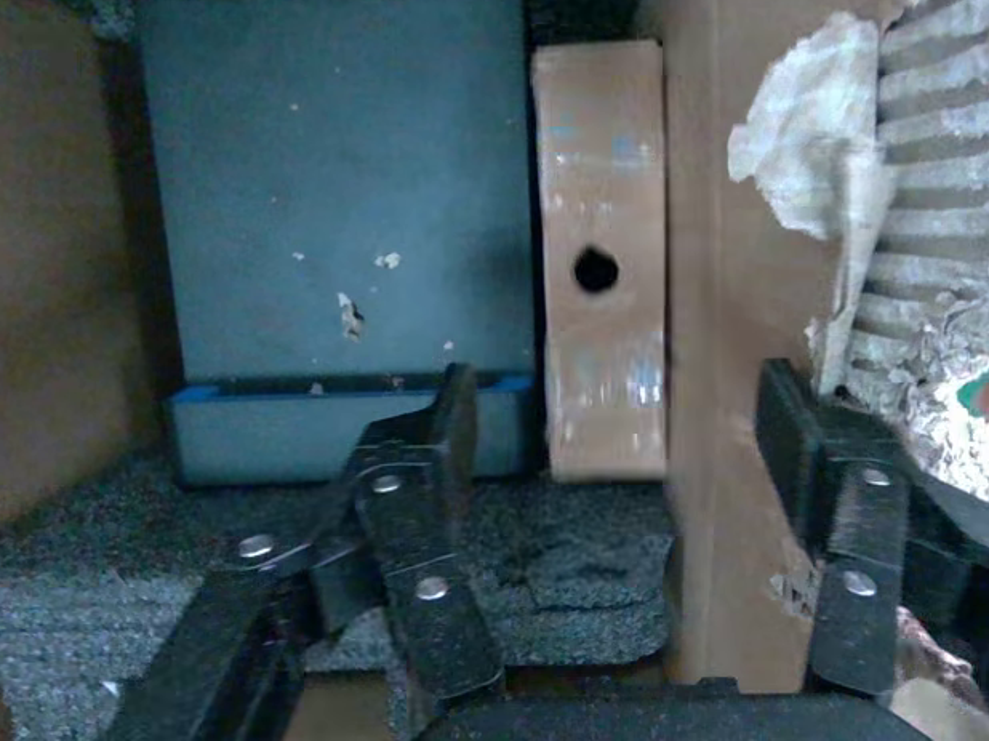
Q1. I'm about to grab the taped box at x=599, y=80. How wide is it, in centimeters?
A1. 4.1 cm

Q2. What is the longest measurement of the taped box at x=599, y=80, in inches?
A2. 5.9 in

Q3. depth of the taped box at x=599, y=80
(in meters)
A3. 0.226 m

